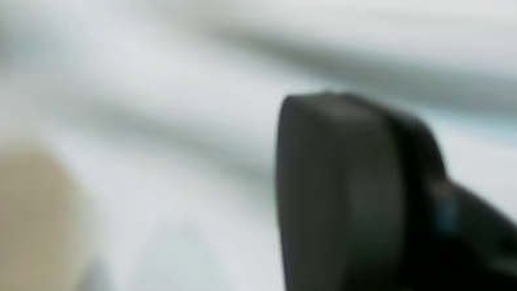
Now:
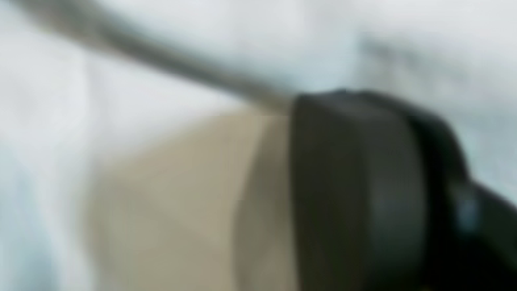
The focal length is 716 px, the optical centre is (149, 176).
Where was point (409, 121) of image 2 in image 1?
on the gripper
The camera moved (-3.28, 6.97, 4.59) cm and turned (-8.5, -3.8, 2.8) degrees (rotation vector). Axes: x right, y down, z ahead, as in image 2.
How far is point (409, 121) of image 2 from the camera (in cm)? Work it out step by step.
In image 1: it moves with the camera, so can't triangulate
Depth by eye ≈ 8.8 cm
